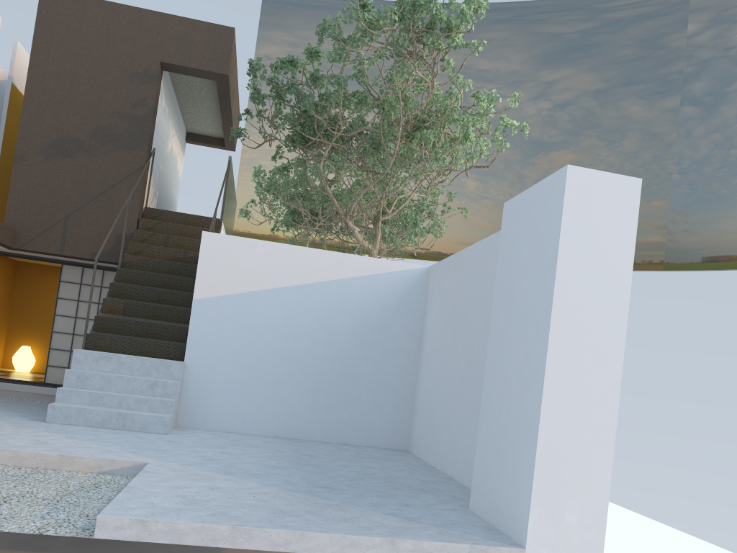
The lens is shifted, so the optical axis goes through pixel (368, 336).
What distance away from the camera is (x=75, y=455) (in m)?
4.74

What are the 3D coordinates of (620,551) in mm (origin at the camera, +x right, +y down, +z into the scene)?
(2799, 2388, 7051)

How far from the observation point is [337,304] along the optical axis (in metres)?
7.54

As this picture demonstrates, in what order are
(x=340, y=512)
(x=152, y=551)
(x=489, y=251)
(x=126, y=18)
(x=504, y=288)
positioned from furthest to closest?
(x=126, y=18)
(x=489, y=251)
(x=152, y=551)
(x=504, y=288)
(x=340, y=512)

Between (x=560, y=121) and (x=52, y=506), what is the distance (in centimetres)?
1996

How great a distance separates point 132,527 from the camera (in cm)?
325

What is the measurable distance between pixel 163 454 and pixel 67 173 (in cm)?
568

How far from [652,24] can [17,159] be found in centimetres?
1828

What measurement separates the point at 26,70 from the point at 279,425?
866 centimetres

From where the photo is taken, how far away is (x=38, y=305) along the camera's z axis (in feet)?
39.9

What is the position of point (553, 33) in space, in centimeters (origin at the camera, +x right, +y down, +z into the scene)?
(598, -982, 2059)

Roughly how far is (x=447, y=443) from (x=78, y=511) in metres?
3.52

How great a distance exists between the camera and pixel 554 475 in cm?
367

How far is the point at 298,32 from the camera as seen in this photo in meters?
22.0

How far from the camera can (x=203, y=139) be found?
12810mm

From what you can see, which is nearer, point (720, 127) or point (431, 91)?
point (431, 91)

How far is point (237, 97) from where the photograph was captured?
1168 cm

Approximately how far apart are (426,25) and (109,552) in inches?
263

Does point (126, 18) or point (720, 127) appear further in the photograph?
point (720, 127)

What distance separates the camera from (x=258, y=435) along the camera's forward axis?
7.30 meters

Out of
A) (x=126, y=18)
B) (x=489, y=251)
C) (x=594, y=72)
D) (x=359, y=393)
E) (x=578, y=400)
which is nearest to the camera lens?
(x=578, y=400)

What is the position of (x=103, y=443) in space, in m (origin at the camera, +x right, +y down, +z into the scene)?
(-2.27, 0.91, 5.44)

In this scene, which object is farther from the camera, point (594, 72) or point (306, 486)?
point (594, 72)
